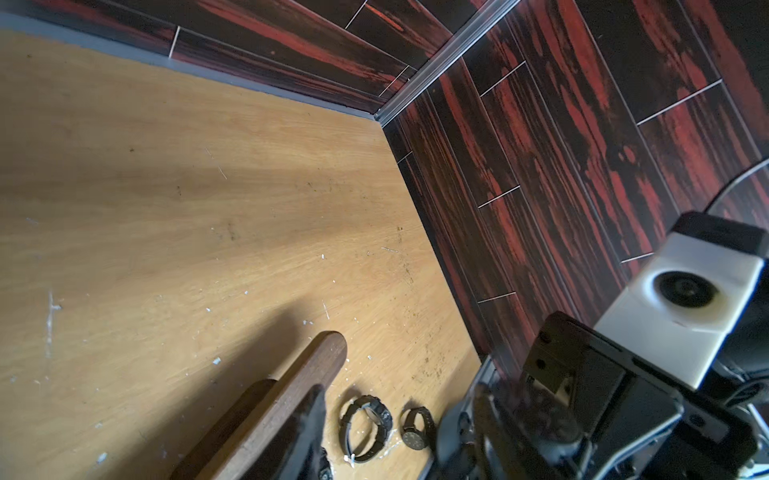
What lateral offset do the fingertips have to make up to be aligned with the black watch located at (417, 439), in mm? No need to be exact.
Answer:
right by 40
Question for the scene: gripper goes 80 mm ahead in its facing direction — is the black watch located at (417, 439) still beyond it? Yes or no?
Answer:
Yes
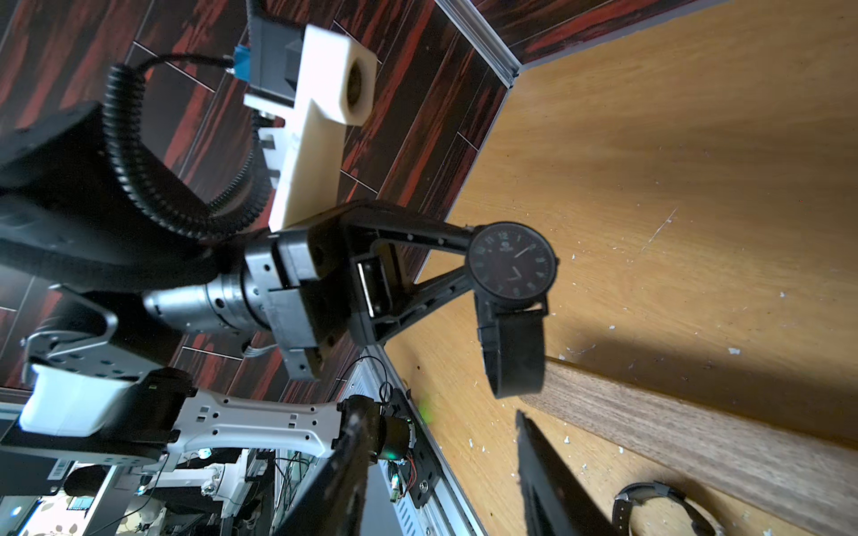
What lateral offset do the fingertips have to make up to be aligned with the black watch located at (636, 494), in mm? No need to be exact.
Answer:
right by 176
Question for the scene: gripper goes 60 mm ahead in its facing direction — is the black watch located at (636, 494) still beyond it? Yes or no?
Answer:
Yes
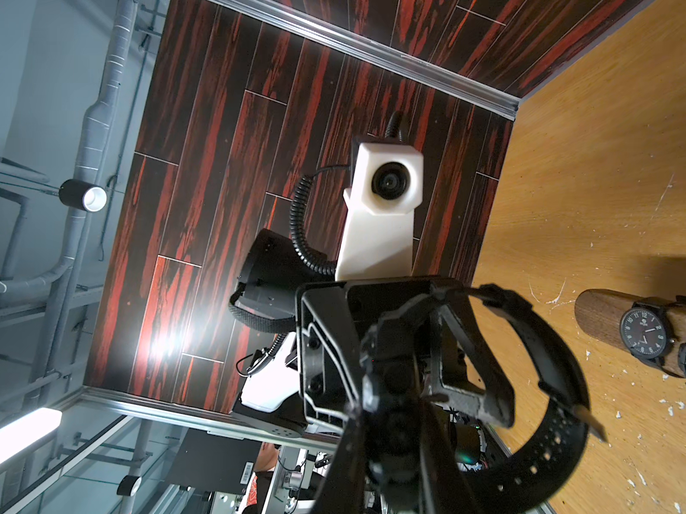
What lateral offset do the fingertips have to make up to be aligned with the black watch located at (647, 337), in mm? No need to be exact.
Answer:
right by 221
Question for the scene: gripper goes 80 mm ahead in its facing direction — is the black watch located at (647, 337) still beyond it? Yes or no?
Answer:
Yes
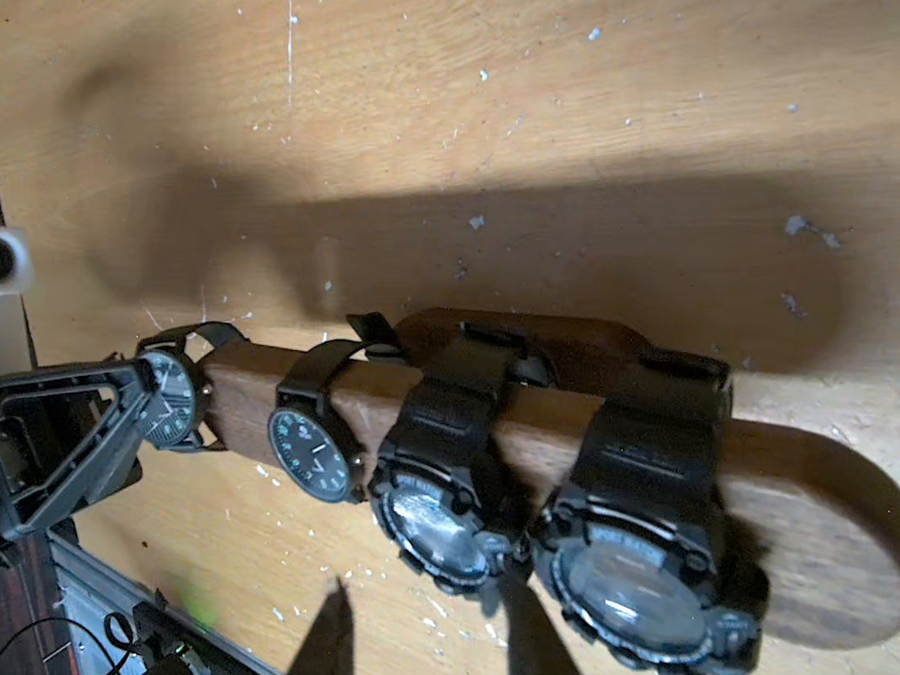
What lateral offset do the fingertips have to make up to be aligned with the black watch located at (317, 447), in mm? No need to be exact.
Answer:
left by 36
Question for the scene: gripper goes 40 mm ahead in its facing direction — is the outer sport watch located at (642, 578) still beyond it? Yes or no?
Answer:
No
